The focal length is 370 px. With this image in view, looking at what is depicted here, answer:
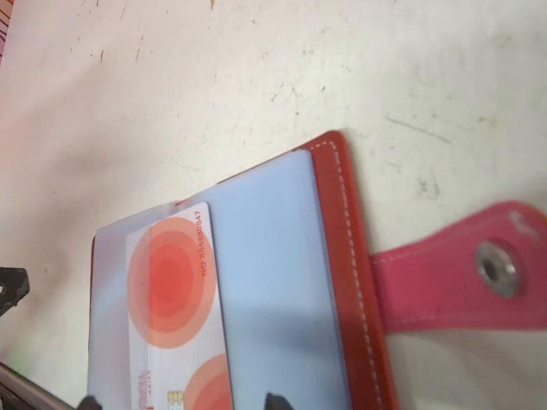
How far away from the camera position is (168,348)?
0.153 m

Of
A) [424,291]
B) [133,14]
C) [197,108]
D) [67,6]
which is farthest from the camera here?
[67,6]

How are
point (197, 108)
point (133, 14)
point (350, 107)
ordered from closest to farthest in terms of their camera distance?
point (350, 107) → point (197, 108) → point (133, 14)

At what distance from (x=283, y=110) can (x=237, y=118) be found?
2.4 centimetres

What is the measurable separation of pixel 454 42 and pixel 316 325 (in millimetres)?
90

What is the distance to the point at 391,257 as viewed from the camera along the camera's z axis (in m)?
0.122

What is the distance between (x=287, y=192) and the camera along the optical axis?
0.459 feet

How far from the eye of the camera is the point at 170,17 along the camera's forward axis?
222 mm

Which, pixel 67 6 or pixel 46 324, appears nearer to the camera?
pixel 46 324

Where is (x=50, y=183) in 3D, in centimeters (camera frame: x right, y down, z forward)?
(-18.8, -1.7, 28.1)

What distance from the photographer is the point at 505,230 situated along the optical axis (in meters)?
0.109

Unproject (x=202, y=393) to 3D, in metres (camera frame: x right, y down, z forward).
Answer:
(-0.027, 0.067, 0.139)

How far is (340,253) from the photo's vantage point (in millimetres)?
125

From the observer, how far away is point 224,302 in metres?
0.145

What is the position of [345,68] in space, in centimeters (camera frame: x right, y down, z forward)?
(2.4, -4.7, 14.6)

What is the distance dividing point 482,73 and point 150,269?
0.457 feet

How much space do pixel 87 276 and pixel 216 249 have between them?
0.383 feet

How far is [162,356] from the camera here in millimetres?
154

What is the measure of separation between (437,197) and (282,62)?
8.1cm

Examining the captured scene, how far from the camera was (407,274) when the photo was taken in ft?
0.389

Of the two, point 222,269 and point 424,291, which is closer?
point 424,291

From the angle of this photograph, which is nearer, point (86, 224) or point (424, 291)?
point (424, 291)

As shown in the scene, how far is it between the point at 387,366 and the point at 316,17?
122 millimetres
